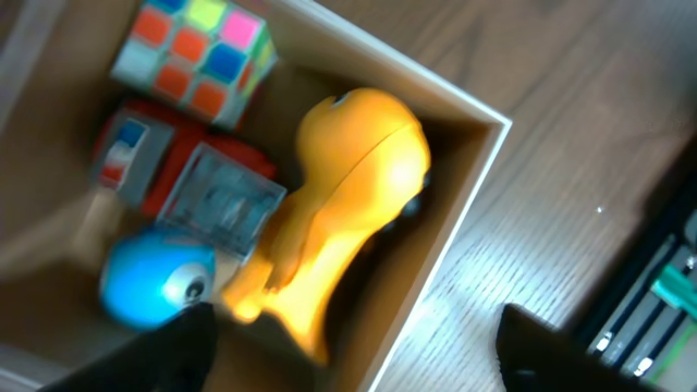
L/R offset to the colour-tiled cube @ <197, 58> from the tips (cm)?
left: 7.5 cm
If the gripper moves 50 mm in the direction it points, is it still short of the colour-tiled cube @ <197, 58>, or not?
yes
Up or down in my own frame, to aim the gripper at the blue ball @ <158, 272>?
down
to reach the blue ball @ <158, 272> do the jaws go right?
no
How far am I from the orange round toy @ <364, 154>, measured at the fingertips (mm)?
79 mm
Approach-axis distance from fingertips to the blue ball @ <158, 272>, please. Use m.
0.076 m
